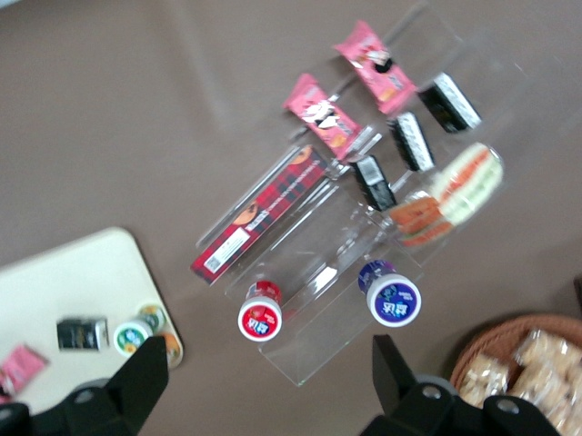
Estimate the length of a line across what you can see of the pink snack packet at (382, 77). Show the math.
True span ≈ 12.6 cm
Opposite edges: (350, 34), (402, 104)
Span in pixels = sqrt((402 - 350)^2 + (104 - 34)^2) = 87 px
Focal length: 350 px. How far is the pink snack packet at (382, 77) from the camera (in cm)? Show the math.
Distance = focal length * true span / span in pixels = 350 * 12.6 / 87 = 50.7 cm
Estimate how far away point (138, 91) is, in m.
0.557
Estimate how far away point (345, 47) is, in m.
0.493
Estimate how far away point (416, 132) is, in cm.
43.3
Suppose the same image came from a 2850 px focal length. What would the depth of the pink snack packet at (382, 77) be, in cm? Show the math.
Distance = focal length * true span / span in pixels = 2850 * 12.6 / 87 = 412.8 cm
